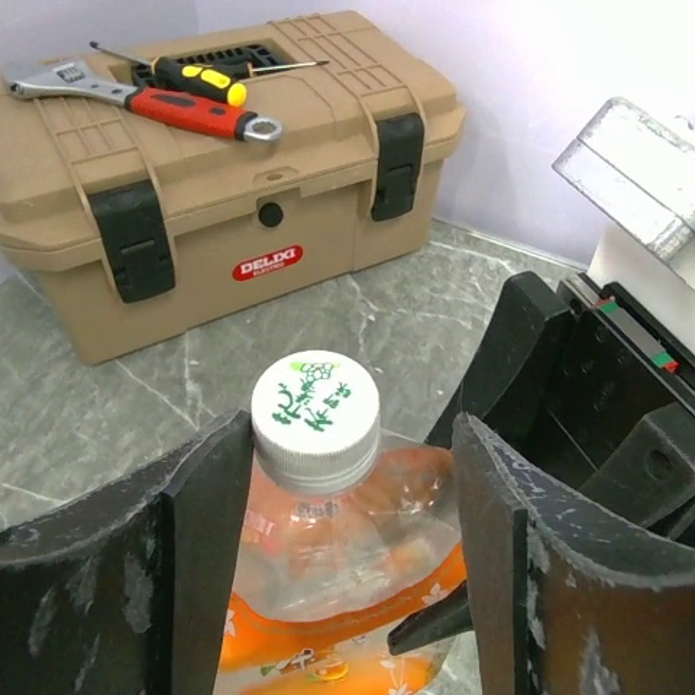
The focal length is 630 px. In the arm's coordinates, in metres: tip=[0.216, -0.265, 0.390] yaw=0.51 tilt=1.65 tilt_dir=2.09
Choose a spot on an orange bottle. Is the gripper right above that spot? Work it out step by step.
Orange bottle: at (348, 558)
Spot straight below the gripper: (353, 424)
Error right in the image ≈ 0.000 m
Error up in the image ≈ -0.016 m
Image right, in the arm's axes = (cos(yaw), sin(yaw)) = (cos(0.51), sin(0.51)) = (0.873, 0.488)
Image up, in the arm's axes = (-sin(yaw), cos(yaw)) = (-0.488, 0.873)
Move = error right × image right + error up × image up = 0.000 × (0.873, 0.488) + (-0.016) × (-0.488, 0.873) = (0.008, -0.014) m
Target = tip + move = (0.216, -0.265) + (0.008, -0.014) = (0.224, -0.279) m
Distance to move = √(0.008² + (-0.014)²) = 0.016 m
Lined up (within 0.02 m)? 0.016 < 0.02, so yes
